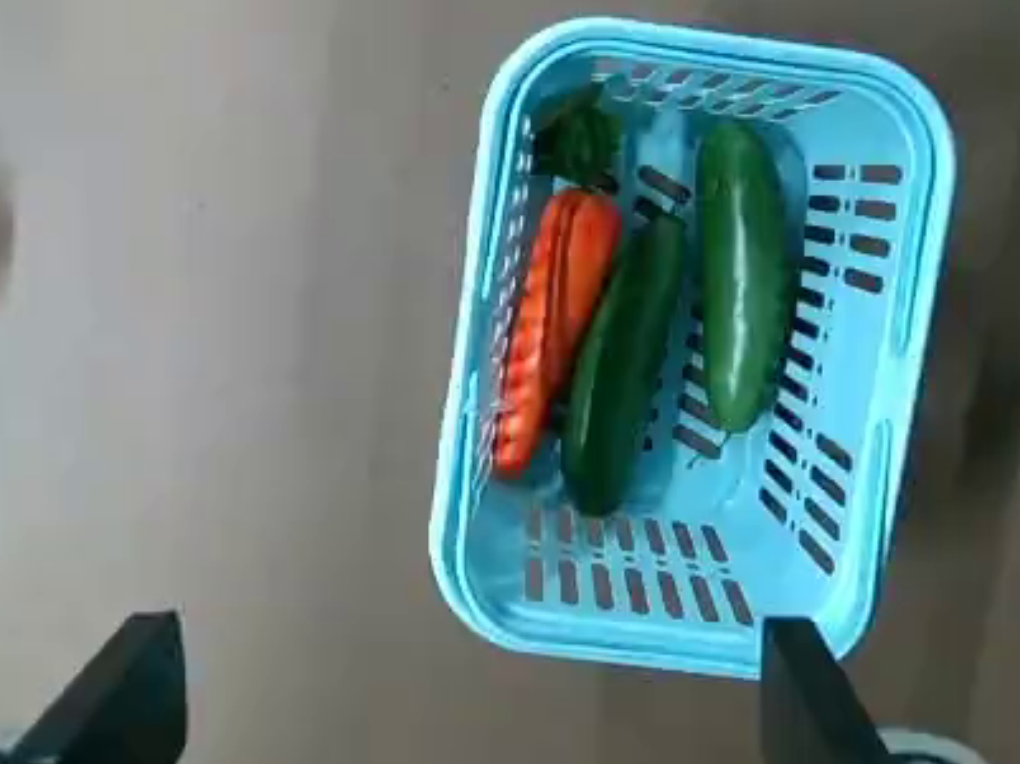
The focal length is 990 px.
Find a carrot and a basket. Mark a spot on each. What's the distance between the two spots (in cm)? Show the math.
Carrot: at (577, 232), depth ≈ 51.9 cm
Basket: at (752, 529), depth ≈ 54.5 cm
Difference across the image ≈ 19.1 cm
Depth difference = 54.5 − 51.9 = 2.6 cm
Distance = √(difference across the image² + depth difference²) = √(19.1² + 2.6²) = 19.3 cm
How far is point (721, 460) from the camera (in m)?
0.575
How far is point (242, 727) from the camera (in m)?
0.597
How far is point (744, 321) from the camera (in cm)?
53.0
